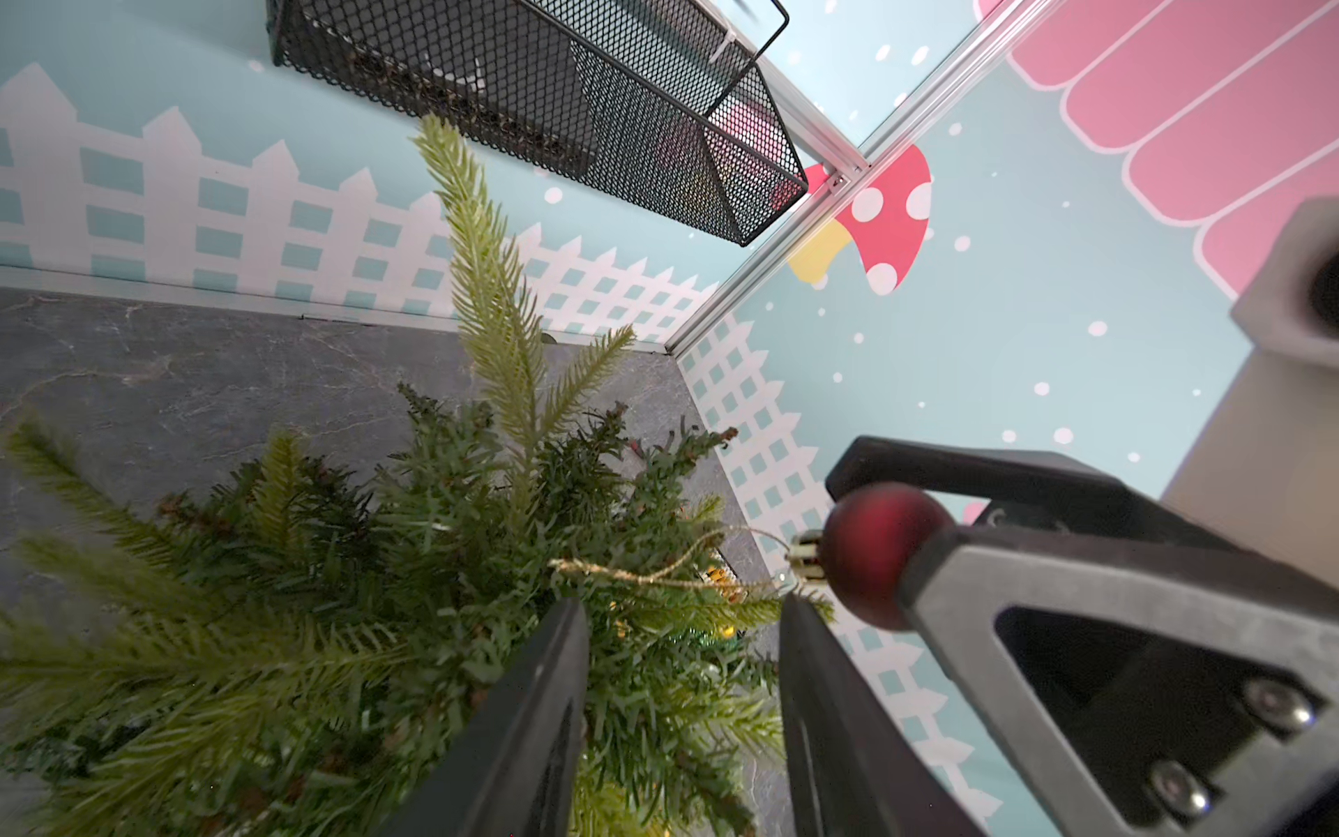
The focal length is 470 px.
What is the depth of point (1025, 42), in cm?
56.4
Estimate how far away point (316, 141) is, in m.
0.379
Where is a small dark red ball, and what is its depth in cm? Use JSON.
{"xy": [881, 550], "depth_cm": 8.6}
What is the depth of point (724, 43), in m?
0.427
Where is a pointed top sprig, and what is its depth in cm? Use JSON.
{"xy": [471, 239], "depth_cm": 15.6}
